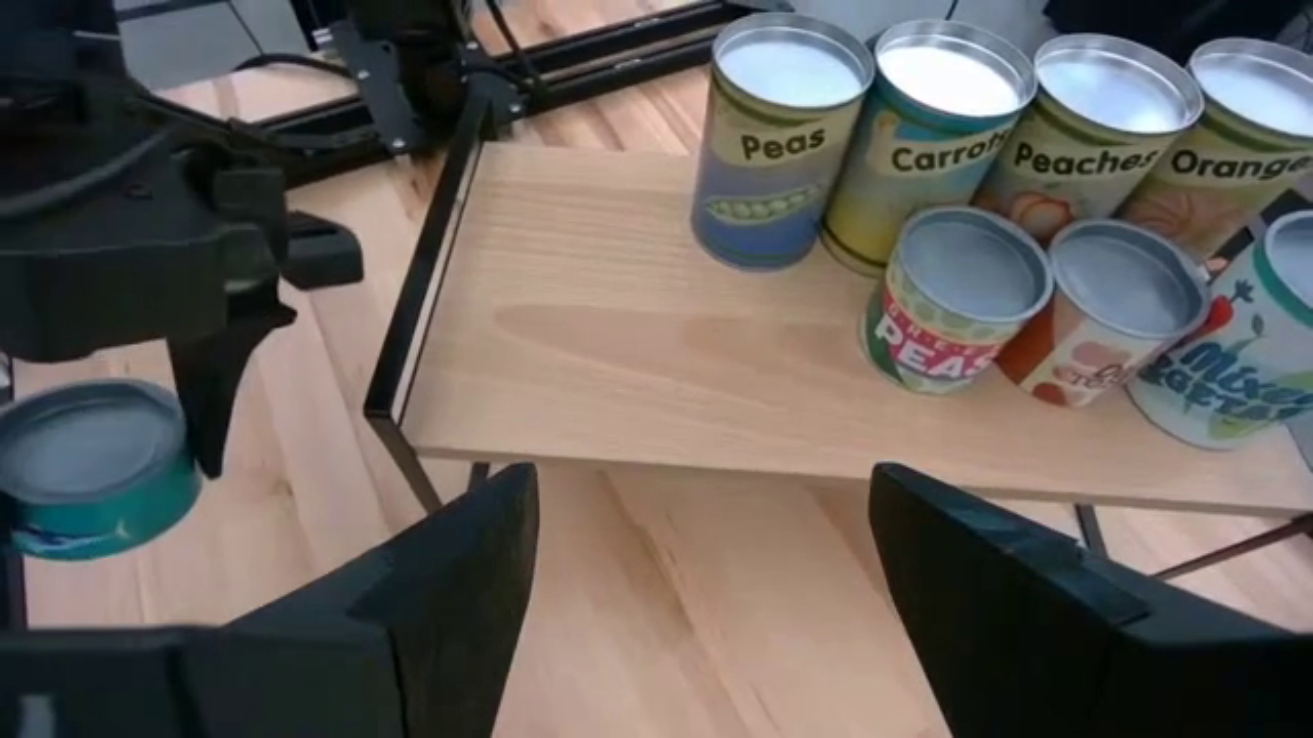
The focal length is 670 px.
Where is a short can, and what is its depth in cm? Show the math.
Position in the image: (969, 277)
Opposite edges: (913, 389), (998, 218)
Span in pixels = sqrt((998 - 913)^2 + (389 - 218)^2) = 191 px
Real span ≈ 8.4 cm
Depth = focal length * real span / span in pixels = 670 * 8.4 / 191 = 29.5 cm
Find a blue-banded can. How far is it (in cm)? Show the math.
Position in the image: (790, 64)
Opposite edges: (706, 118), (837, 164)
Span in pixels = sqrt((837 - 706)^2 + (164 - 118)^2) = 139 px
Real span ≈ 6.1 cm
Depth = focal length * real span / span in pixels = 670 * 6.1 / 139 = 29.4 cm
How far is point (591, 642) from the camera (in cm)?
38.2
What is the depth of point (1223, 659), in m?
0.049
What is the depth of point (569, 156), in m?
0.391
